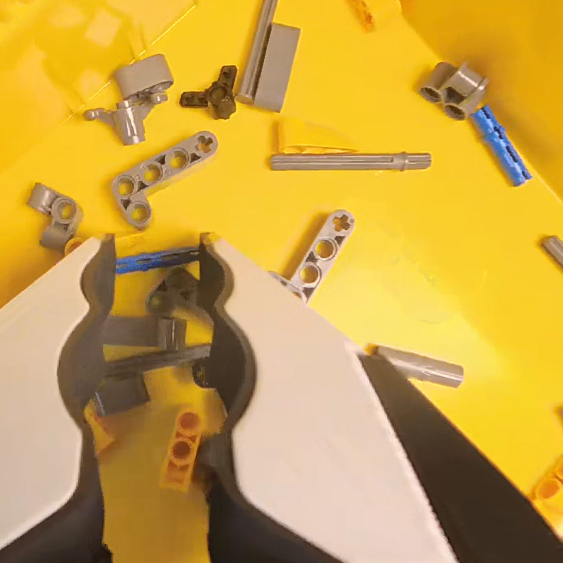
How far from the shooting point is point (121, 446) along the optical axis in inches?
6.12

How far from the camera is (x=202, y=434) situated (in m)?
0.158

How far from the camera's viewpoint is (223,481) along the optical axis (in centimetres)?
7.3

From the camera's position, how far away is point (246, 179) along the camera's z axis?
16.3 centimetres

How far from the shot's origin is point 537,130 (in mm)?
168

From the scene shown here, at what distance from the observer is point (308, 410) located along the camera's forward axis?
8.6 centimetres

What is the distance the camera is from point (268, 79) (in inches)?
6.22
